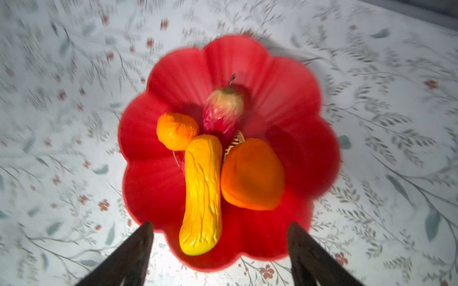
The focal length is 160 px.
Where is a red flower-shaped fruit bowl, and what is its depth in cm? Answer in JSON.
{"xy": [277, 84], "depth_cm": 20.7}
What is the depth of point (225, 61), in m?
0.217
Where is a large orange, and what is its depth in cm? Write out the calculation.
Position in the image: (253, 172)
Endpoints: (221, 170), (284, 177)
Apparent size = √((284 - 221)² + (177 - 170)²) = 63 px
Real size ≈ 6.5 cm
Distance = focal length × real size / apparent size = 160 × 6.5 / 63 = 16.5 cm
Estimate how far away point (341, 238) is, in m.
0.198
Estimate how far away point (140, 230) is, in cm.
8.4
